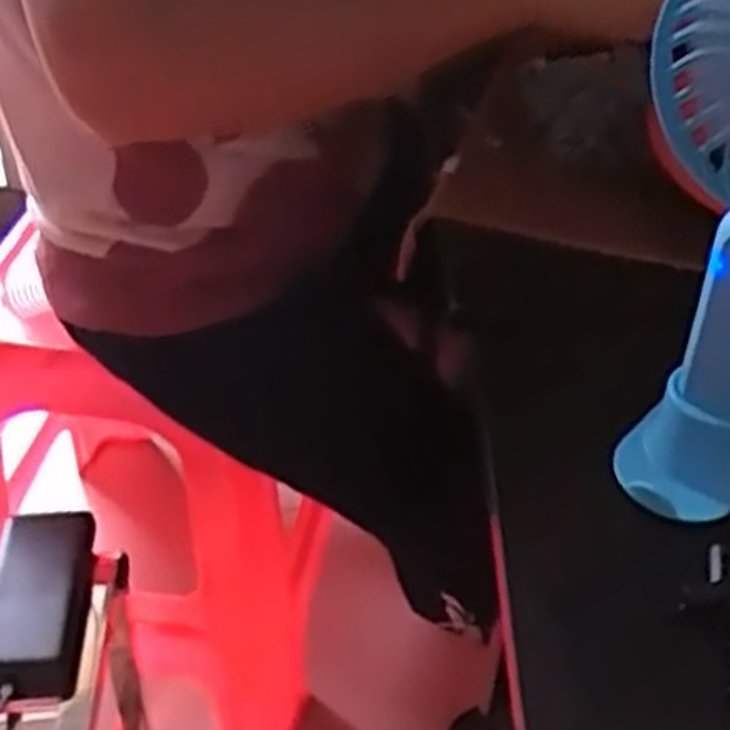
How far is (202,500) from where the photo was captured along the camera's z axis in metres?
1.05

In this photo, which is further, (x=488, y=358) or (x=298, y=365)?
(x=298, y=365)

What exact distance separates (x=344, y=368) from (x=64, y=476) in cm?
67.7

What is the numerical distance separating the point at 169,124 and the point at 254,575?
1.954 ft

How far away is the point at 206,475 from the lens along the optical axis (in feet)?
3.37

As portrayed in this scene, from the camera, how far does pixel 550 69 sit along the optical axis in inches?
27.74

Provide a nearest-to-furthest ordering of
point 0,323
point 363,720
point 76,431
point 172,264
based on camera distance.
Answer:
point 172,264, point 0,323, point 363,720, point 76,431

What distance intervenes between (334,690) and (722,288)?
96.1cm

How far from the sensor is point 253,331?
2.791 ft

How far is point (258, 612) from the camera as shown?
1.12 meters

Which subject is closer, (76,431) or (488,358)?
(488,358)

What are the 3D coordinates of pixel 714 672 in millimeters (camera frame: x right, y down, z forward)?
(116, 102, 372)

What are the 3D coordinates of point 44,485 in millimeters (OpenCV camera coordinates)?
(-376, 141, 1365)

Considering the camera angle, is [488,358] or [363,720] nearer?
[488,358]

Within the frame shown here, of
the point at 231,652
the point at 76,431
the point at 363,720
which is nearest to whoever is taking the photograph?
the point at 231,652

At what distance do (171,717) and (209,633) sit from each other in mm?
100

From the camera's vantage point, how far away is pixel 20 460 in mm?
1201

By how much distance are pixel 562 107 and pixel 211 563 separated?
0.61m

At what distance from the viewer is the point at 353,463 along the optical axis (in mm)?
874

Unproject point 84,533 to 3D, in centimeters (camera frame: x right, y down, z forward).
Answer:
(-23.0, 13.8, 95.1)

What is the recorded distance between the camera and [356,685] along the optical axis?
1.26 m

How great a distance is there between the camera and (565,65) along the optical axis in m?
0.71

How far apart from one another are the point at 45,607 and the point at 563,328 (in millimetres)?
519
